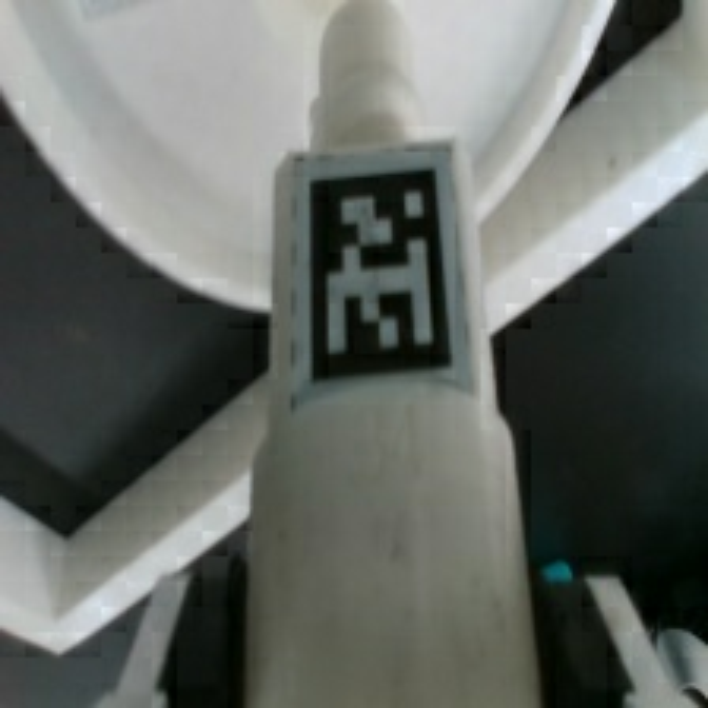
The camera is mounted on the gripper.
Depth to the disc at (175,159), please. Answer in m. Return JSON. Answer: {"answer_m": 0.191}
Distance of the point at (23,513) relative to the disc at (175,159), in m? Return JSON. Answer: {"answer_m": 0.180}
So is the leg at (380,475) further from the camera than 0.05 meters, would you say? Return JSON. Answer: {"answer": true}
please estimate depth for the point at (617,292)
Answer in m. Return JSON. Answer: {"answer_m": 0.275}
Say how far the leg at (380,475) is from the point at (162,510). Answer in m. Return JSON. Answer: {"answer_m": 0.230}
Please compare the point at (162,510) and the point at (523,52) and say which is nearer to the camera. Return JSON. Answer: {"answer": "point at (523,52)"}
In terms of distance from the camera, by what margin does the point at (681,598) exceed the point at (308,421), in m? Return JSON. Answer: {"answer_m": 0.430}
